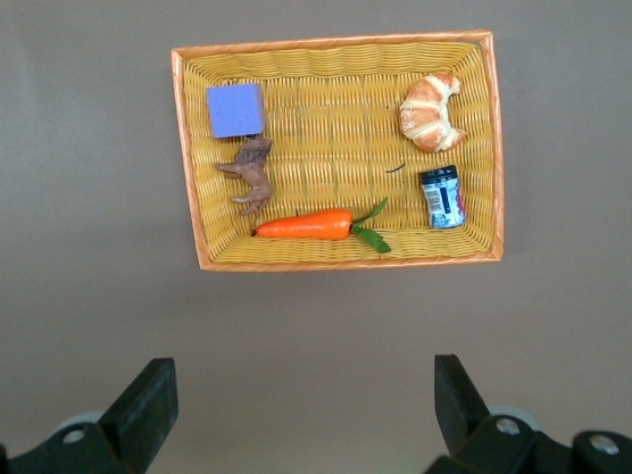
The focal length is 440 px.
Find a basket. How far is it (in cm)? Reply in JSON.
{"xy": [334, 92], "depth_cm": 58.4}
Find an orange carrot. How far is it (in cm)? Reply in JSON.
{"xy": [331, 223], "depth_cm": 57.9}
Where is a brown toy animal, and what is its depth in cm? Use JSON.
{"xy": [248, 167], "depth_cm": 57.6}
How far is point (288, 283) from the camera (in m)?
0.624
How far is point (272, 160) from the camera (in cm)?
60.1
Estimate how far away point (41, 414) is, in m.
0.663
